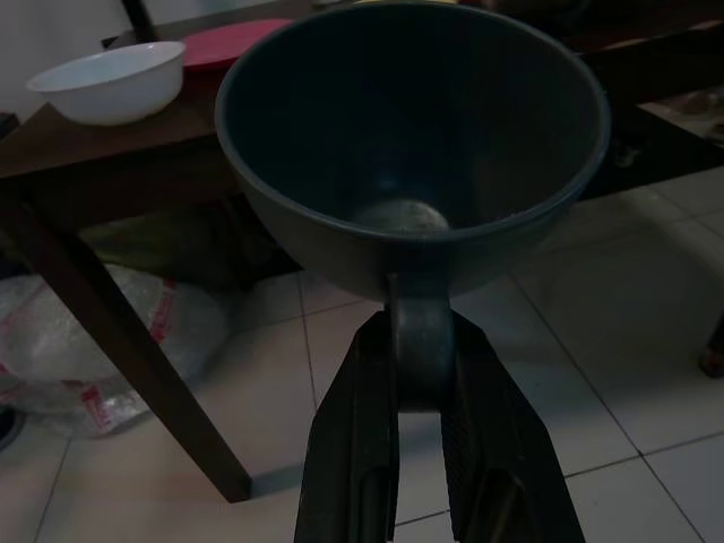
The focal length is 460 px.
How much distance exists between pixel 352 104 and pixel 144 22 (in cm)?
151.7

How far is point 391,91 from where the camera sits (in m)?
0.140

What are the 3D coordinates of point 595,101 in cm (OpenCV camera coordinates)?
(5.1, -3.7, 9.9)

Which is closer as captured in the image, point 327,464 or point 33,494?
point 327,464

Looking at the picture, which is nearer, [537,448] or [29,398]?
[537,448]

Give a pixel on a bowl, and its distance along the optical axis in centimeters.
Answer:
(413, 137), 15.6 centimeters

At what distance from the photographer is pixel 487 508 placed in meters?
0.068

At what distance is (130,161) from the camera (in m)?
0.395

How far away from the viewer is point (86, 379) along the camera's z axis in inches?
35.45

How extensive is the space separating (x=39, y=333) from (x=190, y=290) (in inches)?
11.66

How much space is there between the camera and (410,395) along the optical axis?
80 millimetres

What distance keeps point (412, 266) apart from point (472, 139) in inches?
3.20

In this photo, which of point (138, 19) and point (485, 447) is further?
point (138, 19)

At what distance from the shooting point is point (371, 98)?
0.141m

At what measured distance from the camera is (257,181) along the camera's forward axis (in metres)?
0.081

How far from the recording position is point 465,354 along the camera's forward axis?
85mm

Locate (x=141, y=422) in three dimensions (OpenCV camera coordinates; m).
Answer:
(-0.464, 0.325, 0.964)

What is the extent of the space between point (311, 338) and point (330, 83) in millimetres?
963
